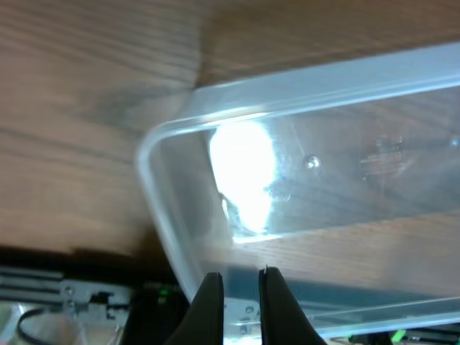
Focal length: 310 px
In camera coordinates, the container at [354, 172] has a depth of 28 centimeters.
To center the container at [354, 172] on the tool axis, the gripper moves 9 centimeters to the right and 5 centimeters down.
